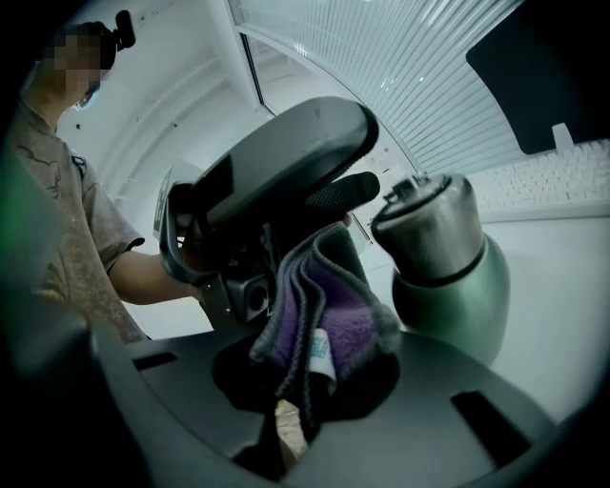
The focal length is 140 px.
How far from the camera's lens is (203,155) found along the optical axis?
1.50 metres

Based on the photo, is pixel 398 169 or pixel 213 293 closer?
pixel 213 293

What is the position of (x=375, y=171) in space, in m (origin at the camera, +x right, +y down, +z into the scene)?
(0.918, -0.946, 1.726)

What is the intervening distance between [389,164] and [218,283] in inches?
82.05

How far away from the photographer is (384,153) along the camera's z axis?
155.7 centimetres

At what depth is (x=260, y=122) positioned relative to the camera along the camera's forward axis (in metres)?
1.38

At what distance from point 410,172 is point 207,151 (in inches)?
86.47

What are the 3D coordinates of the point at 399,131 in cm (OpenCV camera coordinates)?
(34.2, -40.6, 39.8)

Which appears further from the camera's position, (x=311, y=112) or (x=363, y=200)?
(x=363, y=200)

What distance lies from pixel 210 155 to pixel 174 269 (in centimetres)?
215.0

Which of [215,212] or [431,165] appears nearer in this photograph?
[215,212]

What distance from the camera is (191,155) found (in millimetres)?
1505

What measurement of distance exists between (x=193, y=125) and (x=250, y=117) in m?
1.04

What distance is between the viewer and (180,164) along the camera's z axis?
0.10 meters

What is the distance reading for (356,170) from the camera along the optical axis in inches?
69.15

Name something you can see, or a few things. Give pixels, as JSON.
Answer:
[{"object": "drink container", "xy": [447, 268]}, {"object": "cloth", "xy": [328, 315]}]

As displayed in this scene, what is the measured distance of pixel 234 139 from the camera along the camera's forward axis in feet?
4.75

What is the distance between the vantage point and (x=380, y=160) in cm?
160.1
